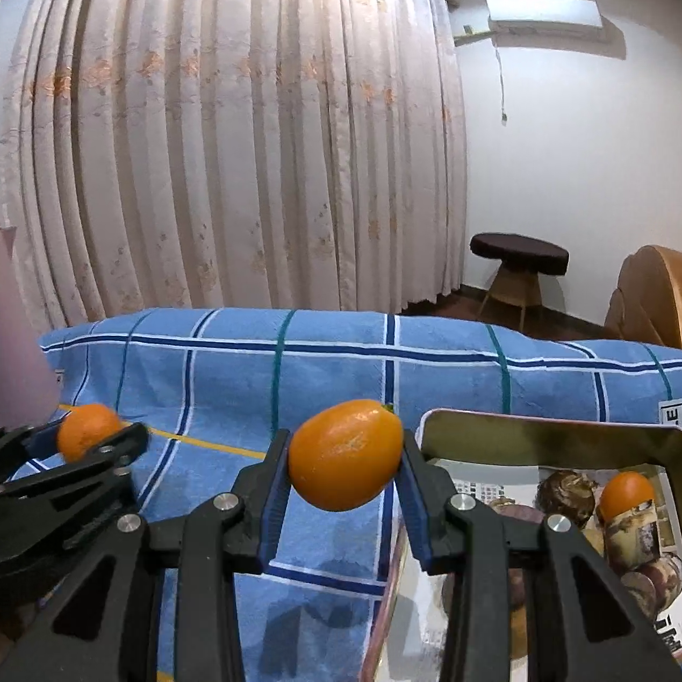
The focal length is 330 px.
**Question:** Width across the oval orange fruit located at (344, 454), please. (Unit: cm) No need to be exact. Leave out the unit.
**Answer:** 4

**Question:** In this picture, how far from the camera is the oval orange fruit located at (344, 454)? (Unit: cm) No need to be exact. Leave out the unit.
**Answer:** 9

